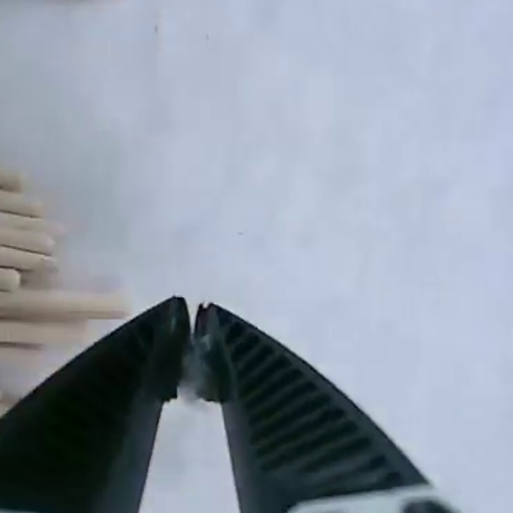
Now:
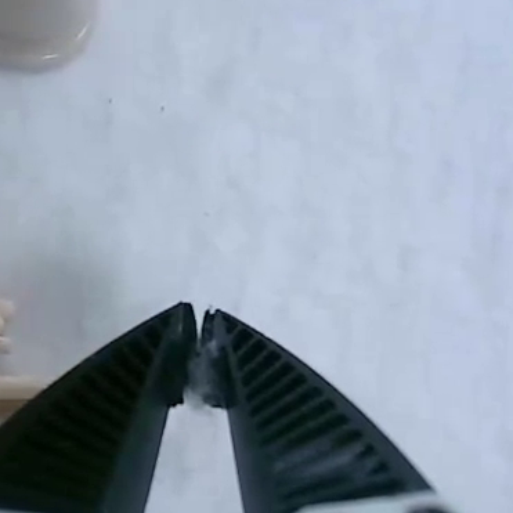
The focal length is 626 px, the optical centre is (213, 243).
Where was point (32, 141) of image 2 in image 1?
[81, 71]
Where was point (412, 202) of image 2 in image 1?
[451, 140]
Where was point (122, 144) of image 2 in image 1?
[166, 75]
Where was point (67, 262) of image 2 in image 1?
[110, 189]
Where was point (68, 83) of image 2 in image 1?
[116, 10]
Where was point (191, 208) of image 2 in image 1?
[229, 141]
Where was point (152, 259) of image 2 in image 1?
[189, 190]
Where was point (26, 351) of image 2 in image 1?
[73, 269]
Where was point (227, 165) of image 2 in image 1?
[267, 98]
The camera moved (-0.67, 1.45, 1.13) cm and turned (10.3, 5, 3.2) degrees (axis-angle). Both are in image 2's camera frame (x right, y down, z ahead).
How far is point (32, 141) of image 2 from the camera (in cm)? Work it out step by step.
Same point in image 1: (81, 71)
Lens distortion: small
With the camera's turn undone = (81, 71) rotated by (-10.3, -5, -3.2) degrees = (21, 194)
Shift in y = 194 − 141 = 53 px
Pixels from centre = 194 − 243 = -49 px
Depth = (focal length × move down − pixels from centre × move ahead) ÷ shift = (626 × 1.45 − (-49) × 1.13) ÷ 53 = (907.7 − (-55.37)) ÷ 53 = 963.07 ÷ 53 = 18.2 cm
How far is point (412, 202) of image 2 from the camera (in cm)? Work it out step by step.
Same point in image 1: (451, 140)
Lens distortion: small
With the camera's turn undone = (451, 140) rotated by (-10.3, -5, -3.2) degrees = (385, 244)
Shift in y = 244 − 202 = 42 px
Pixels from centre = 244 − 243 = 1 px
Depth = (focal length × move down − pixels from centre × move ahead) ÷ shift = (626 × 1.45 − 1 × 1.13) ÷ 42 = (907.7 − 1.13) ÷ 42 = 906.57 ÷ 42 = 21.6 cm
